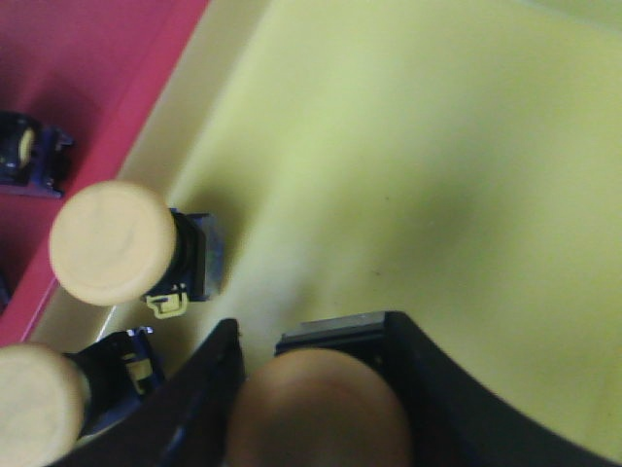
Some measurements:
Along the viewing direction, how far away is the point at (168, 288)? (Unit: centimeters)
18.0 centimeters
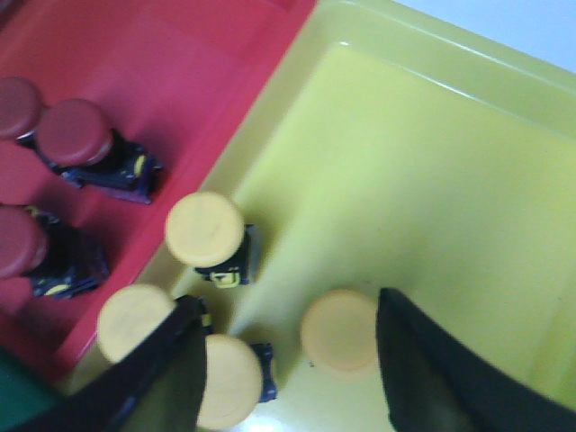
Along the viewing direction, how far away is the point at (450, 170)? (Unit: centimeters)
28.7 centimeters
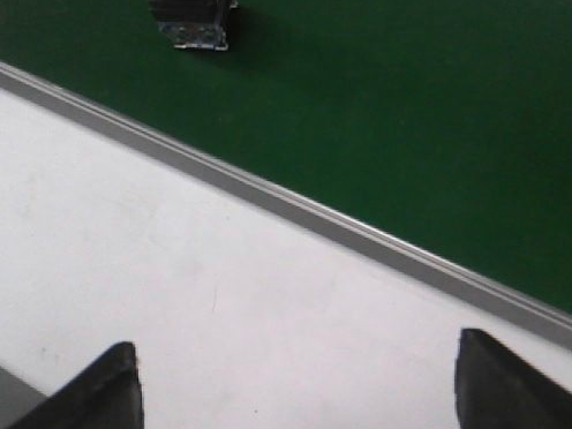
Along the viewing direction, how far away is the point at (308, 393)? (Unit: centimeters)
31.2 centimeters
